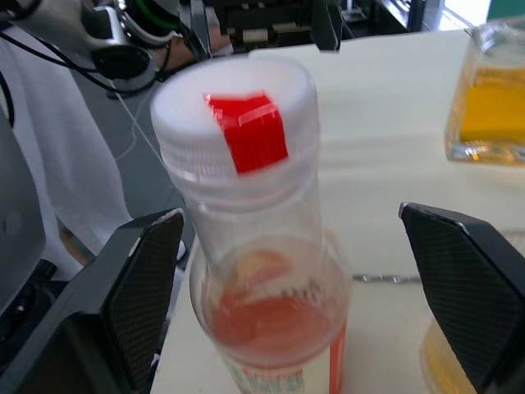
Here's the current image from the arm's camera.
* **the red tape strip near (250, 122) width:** 11 mm
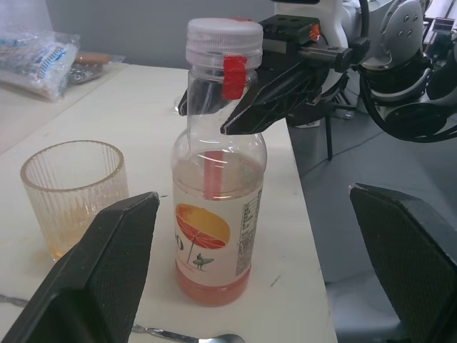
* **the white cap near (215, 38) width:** 36 mm
